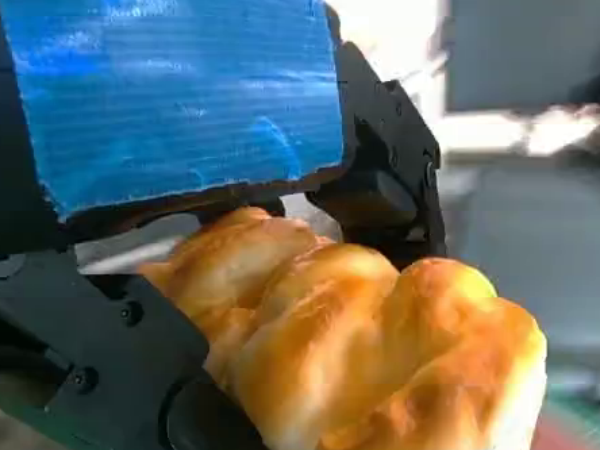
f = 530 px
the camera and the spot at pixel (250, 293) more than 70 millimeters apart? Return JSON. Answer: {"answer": true}
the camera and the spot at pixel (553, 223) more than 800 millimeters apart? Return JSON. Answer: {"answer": true}
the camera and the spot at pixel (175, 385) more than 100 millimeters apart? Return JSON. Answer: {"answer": false}
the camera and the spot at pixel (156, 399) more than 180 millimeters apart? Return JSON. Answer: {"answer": false}
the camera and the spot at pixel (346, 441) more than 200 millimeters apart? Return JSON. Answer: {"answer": false}
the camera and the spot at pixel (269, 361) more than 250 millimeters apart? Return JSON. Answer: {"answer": false}
